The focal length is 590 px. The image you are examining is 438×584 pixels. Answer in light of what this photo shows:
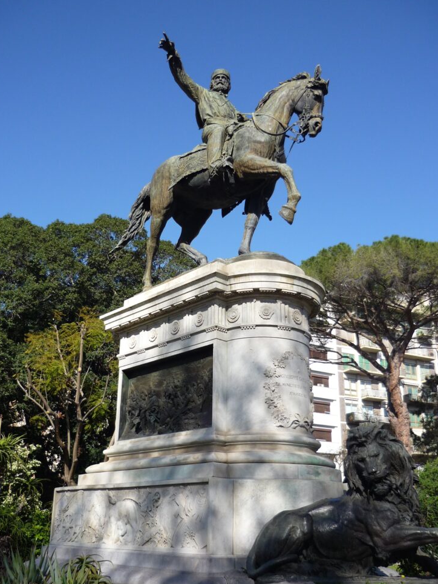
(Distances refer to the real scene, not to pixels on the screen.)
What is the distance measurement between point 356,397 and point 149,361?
145 ft

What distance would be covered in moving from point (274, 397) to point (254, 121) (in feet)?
15.7

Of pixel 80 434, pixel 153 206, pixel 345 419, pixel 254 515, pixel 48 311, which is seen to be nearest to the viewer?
pixel 254 515

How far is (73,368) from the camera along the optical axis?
22.8 m

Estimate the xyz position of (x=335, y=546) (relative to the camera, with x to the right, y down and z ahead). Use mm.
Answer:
(1157, 2525, 5905)

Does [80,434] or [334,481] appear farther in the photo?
[80,434]

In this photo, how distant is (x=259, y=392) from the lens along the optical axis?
810 cm

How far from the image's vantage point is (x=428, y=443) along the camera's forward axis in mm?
38052

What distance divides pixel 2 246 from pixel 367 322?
55.4 feet

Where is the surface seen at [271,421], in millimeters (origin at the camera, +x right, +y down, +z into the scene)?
(711, 1739, 7961)

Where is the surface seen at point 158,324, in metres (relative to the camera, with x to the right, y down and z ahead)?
(-1.01, 0.53, 9.82)

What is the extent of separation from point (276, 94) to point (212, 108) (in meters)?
1.22

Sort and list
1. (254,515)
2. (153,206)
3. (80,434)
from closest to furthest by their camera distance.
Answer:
(254,515)
(153,206)
(80,434)

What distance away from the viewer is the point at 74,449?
19752mm

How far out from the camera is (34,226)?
92.3 ft

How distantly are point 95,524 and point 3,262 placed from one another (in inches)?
761

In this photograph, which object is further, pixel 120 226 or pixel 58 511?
pixel 120 226

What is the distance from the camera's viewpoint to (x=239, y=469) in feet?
24.7

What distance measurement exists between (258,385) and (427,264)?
1926 centimetres

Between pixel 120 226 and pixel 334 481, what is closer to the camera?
pixel 334 481

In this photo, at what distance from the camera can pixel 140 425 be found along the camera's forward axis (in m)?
9.63

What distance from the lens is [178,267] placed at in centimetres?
2910

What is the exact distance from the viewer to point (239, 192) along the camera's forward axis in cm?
1023
